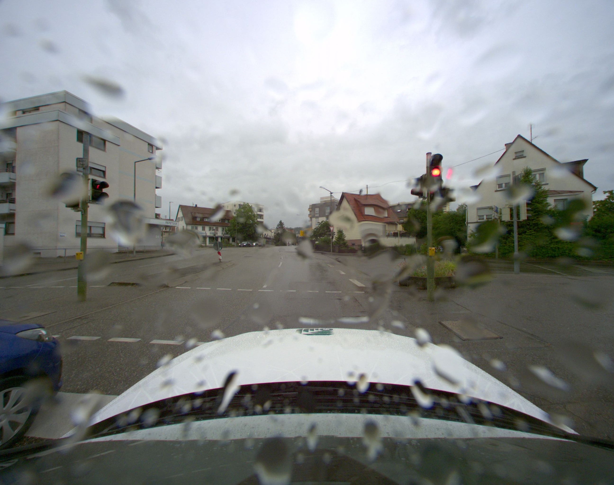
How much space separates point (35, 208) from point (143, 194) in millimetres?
10255

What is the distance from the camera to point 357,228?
33363 millimetres

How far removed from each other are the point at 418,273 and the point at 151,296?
7.67m

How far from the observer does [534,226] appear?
1823cm

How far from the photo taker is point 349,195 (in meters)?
35.7

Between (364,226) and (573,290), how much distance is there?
27177 millimetres

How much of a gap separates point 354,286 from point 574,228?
20.0 metres

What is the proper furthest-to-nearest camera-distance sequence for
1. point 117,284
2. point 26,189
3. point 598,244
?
1. point 26,189
2. point 598,244
3. point 117,284

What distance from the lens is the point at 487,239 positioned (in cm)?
2016

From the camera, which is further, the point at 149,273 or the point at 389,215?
the point at 389,215

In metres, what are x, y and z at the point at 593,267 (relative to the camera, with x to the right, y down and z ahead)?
(16.07, 1.48, 13.07)

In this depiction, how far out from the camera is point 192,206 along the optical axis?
75.1 meters

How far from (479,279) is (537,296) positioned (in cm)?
212

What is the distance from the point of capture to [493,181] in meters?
22.2

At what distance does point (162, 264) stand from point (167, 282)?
8.66 m

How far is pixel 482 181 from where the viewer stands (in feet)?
74.5

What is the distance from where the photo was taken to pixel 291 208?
202 ft

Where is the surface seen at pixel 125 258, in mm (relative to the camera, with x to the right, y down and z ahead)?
(-15610, 1450, 19283)

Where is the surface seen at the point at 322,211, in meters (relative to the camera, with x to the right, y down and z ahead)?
(3.08, -8.21, 63.78)

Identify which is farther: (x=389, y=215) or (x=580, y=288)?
(x=389, y=215)

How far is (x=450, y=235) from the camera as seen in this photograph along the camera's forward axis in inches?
1118

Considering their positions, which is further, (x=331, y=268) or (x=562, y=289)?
(x=331, y=268)

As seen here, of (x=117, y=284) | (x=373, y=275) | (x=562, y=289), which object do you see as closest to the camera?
(x=562, y=289)
